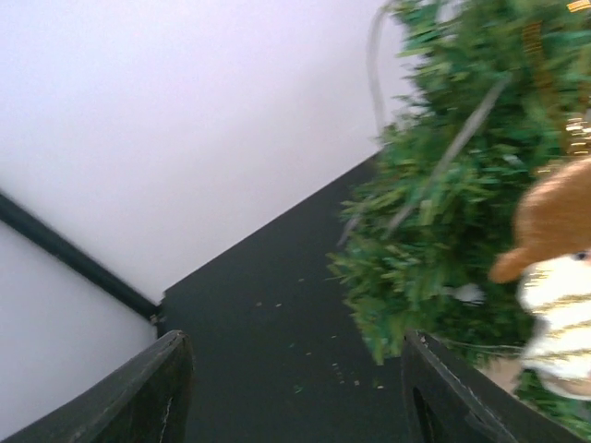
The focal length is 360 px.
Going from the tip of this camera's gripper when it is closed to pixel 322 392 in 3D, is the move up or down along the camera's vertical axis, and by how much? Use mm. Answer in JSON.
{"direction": "down", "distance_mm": 194}

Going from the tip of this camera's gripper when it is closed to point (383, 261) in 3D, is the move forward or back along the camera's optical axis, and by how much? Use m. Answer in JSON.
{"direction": "forward", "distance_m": 0.119}

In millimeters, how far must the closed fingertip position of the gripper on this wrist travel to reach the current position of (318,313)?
486

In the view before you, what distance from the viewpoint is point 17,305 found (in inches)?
19.67

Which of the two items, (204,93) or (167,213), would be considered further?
(167,213)

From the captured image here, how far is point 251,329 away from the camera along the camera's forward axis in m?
0.605

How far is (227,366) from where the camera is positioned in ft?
1.892

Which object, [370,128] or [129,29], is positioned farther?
[370,128]

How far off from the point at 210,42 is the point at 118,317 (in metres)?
0.525

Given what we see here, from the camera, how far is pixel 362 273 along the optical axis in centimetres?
22.6

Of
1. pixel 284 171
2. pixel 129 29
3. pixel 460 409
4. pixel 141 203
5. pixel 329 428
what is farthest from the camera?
pixel 284 171

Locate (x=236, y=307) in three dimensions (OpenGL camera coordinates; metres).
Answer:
(-0.107, -0.150, -0.650)

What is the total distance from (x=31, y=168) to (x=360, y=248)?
0.571 metres

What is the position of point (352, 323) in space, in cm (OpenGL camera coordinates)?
(8.2, -14.6, -53.3)

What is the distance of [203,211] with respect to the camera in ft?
2.336

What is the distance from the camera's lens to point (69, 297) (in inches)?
23.76

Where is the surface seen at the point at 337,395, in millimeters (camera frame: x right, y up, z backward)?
(54, -225, -474)

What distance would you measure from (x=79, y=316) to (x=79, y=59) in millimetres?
402

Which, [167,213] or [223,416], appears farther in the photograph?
[167,213]

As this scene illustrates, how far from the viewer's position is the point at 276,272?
26.13 inches

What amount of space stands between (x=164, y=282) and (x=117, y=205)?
21.2 cm

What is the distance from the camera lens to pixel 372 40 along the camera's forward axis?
63.4 cm

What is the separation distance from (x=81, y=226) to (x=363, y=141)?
1.838ft

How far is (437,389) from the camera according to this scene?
0.070 m

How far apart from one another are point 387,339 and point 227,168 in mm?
520

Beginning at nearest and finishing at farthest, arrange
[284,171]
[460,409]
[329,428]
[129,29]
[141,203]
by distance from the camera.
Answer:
[460,409]
[329,428]
[129,29]
[141,203]
[284,171]

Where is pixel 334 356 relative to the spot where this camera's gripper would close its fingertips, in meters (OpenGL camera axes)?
(0.053, -0.154, -0.415)
